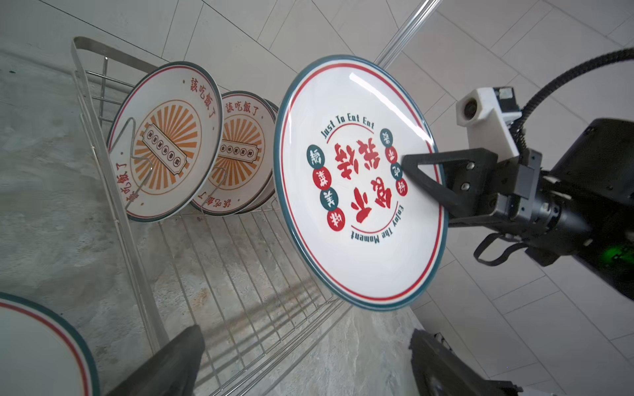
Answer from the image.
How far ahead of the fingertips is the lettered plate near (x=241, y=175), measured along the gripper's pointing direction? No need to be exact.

258 mm.

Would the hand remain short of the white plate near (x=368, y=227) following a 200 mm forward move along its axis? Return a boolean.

False

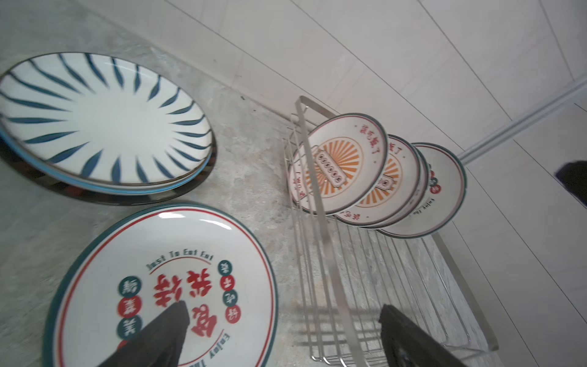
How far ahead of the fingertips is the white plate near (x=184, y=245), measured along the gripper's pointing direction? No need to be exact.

131 mm.

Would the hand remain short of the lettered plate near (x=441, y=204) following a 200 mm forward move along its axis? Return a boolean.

True

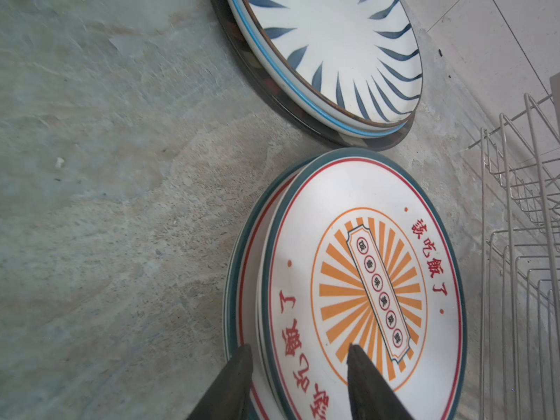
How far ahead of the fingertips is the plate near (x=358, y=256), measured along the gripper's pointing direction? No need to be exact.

72 mm.

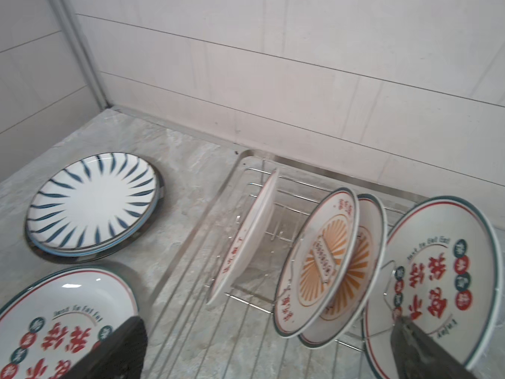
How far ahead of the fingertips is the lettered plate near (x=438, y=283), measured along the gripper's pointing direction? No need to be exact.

130 mm.

